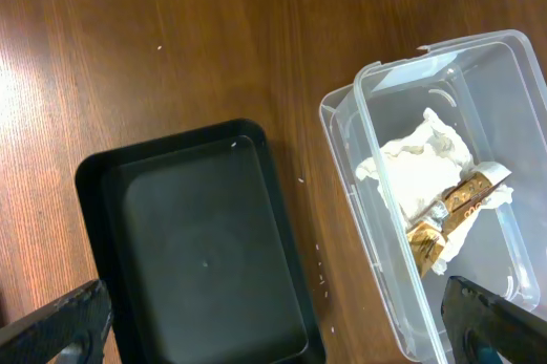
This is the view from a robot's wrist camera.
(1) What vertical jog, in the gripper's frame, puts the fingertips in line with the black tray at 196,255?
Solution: Down: 0.164 m.
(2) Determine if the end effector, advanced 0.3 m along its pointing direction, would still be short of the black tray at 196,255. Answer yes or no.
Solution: No.
